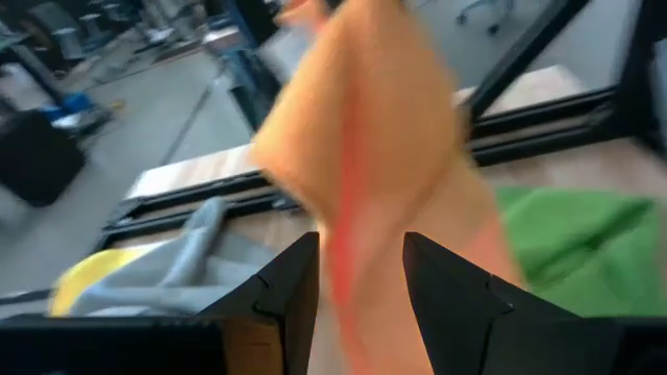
- Is the lime green towel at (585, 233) on the left or right of the gripper as seen in the photo?
Options: left | right
- right
